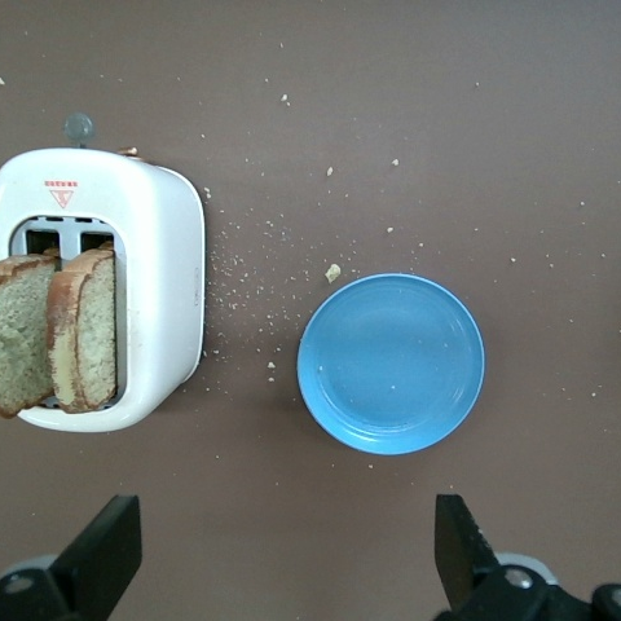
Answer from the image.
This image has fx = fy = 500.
One statement says the white toaster is right of the image centre; another says it is left. Which should be rejected, the second or the first? the first
Taking the gripper as zero, is the white toaster's sideways error toward the camera's left or right? left
